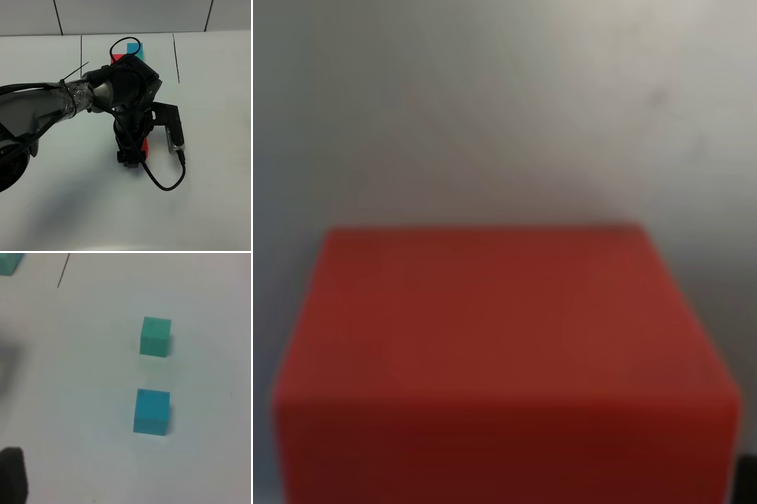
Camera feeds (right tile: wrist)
sideways move to the red cube at (505,414) ... Right by 0.5 cm.
depth reading for the red cube at (505,414) ... 8.1 cm.
